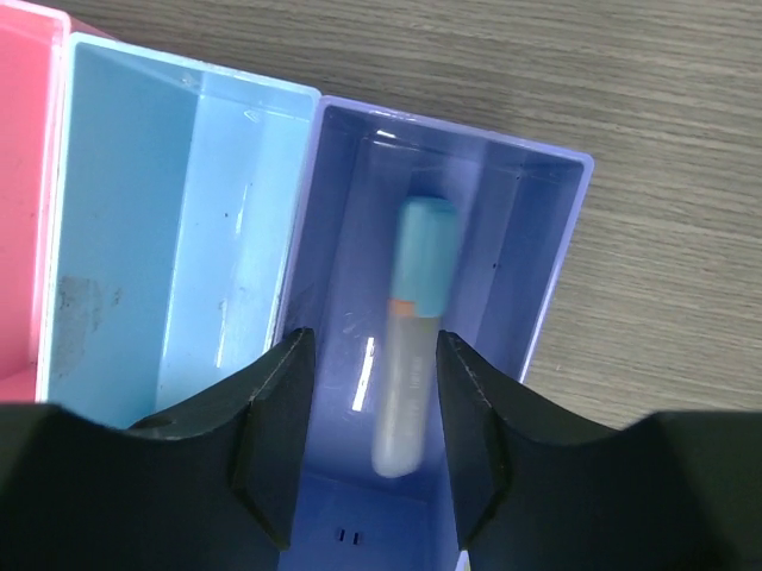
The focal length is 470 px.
Question: Which way is the pink bin seen at (36, 32), left or right of the gripper jaws? Reply in plain English.
Answer: From the hand's current position, the pink bin seen at (36, 32) is to the left.

Question: I need the approach-axis distance from the fingertips to the pink bin seen at (36, 32). Reply in plain English.
Answer: The approach-axis offset between the TCP and the pink bin seen at (36, 32) is 0.120 m.

